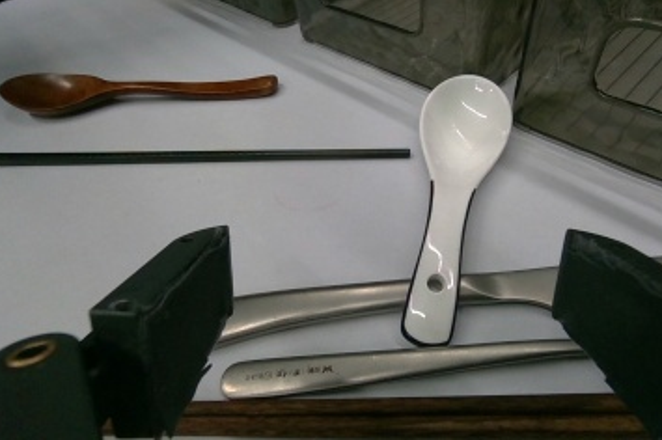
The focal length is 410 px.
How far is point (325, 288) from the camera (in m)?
0.151
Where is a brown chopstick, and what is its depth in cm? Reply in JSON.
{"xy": [537, 416], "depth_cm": 11.5}
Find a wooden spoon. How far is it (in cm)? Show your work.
Pixel: (49, 94)
Edge pixels: (0, 94), (271, 94)
Apparent size = 271 − 0 = 271 px
True size ≈ 17.6 cm
Distance = focal length × true size / apparent size = 410 × 17.6 / 271 = 26.6 cm
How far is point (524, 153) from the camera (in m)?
0.192
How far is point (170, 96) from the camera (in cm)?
25.8
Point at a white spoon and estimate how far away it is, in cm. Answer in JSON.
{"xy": [467, 112], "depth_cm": 19.3}
